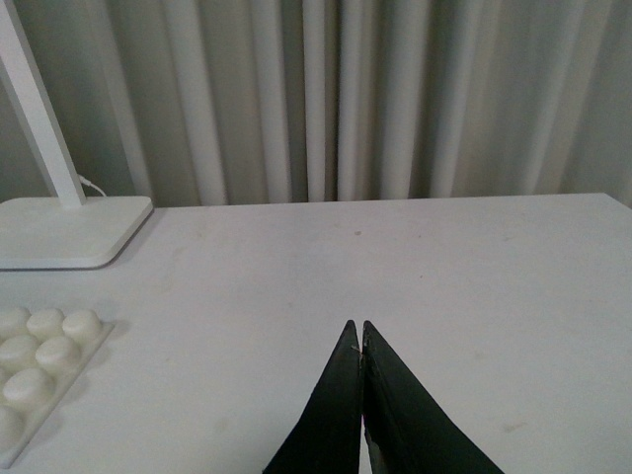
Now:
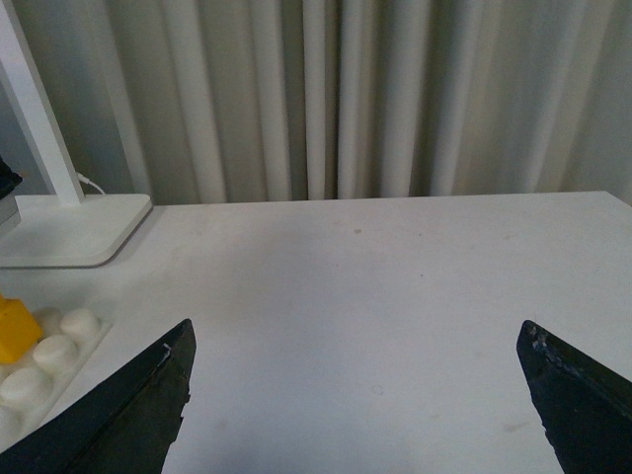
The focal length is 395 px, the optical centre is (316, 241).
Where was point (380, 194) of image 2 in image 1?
[380, 194]
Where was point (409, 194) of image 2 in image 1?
[408, 194]
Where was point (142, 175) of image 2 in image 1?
[143, 177]
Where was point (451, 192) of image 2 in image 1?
[451, 192]
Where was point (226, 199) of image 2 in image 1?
[227, 201]
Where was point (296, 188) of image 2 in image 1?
[296, 189]
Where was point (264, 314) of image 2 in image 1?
[264, 315]
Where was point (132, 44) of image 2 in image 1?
[134, 48]
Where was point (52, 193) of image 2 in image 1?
[54, 195]
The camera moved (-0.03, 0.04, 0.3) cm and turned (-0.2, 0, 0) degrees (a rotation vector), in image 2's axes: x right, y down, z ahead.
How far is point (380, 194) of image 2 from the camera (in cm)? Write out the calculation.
Same point in image 1: (380, 194)
Lens distortion: small
Without the rotation = (380, 194) rotated by (0.2, 0, 0) degrees = (380, 193)
Disparity in y = 193 - 194 = -1 px, too small to triangulate
Depth by eye ≈ 63.3 cm
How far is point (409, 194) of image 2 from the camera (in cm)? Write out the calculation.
Same point in image 1: (408, 194)
Lens distortion: small
Without the rotation = (408, 194) rotated by (0.2, 0, 0) degrees = (408, 193)
Disparity in x = 408 - 409 = -1 px, too small to triangulate
Depth by eye ≈ 63.0 cm
